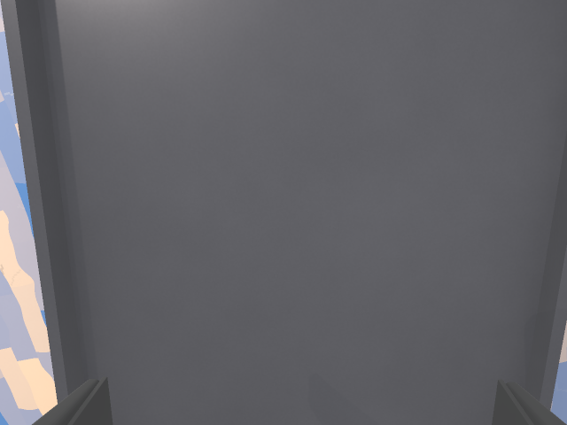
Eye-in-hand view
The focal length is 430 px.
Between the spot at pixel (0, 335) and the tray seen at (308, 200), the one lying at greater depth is the spot at pixel (0, 335).
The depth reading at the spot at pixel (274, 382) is 16 cm.
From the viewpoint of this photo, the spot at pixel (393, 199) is 14 cm away.
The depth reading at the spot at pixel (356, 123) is 14 cm.
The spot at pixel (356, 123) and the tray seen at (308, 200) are 3 cm apart.
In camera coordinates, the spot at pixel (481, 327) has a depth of 15 cm.
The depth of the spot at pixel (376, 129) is 14 cm.
